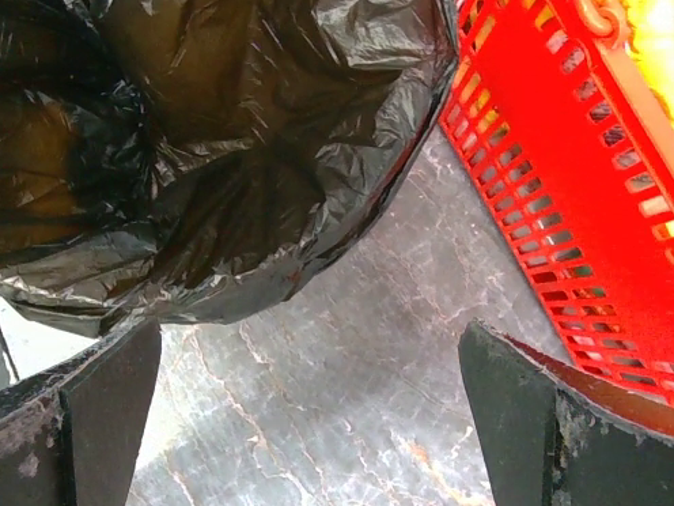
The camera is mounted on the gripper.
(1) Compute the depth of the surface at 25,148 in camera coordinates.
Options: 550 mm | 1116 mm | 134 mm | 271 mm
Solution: 271 mm
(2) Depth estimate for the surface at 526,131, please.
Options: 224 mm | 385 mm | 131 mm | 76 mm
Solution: 385 mm
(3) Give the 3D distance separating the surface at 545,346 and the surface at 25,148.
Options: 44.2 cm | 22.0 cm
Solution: 44.2 cm
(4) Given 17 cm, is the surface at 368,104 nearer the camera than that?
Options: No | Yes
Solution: No
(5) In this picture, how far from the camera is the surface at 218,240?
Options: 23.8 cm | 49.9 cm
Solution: 23.8 cm
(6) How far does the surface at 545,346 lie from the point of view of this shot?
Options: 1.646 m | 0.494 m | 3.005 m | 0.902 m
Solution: 0.494 m
